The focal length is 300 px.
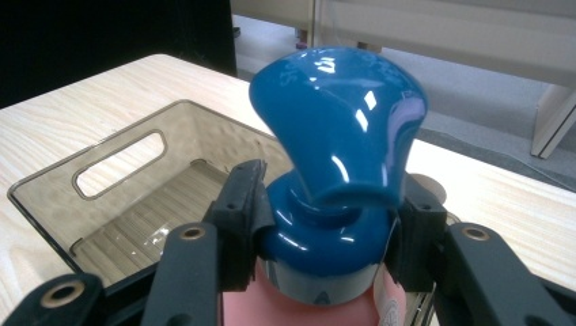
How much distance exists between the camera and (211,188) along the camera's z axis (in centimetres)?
30.6

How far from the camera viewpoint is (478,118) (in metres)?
1.662

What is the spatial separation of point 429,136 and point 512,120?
52.7 cm

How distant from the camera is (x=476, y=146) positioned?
1486 millimetres

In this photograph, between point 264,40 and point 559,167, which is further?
point 264,40

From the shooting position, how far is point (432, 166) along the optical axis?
33.1 centimetres

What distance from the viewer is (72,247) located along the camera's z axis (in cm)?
25.1

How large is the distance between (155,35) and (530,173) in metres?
1.731

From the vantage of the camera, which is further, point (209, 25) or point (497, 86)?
point (497, 86)

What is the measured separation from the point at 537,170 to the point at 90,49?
1.884m

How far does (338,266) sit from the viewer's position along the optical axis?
0.234 ft

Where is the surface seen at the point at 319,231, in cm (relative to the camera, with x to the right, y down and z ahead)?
(0.8, 1.7, 7.4)

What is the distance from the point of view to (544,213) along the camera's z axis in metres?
0.278

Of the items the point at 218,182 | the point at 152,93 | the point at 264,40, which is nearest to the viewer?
the point at 218,182

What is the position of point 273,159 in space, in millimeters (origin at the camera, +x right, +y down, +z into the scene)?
(-12, -3, 269)

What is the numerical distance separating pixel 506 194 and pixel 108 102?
20.92 inches

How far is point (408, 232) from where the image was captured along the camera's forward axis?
7.4 centimetres

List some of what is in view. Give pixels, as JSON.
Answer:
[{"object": "glossy blue cap", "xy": [338, 116]}, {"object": "pink bottle", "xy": [319, 309]}]
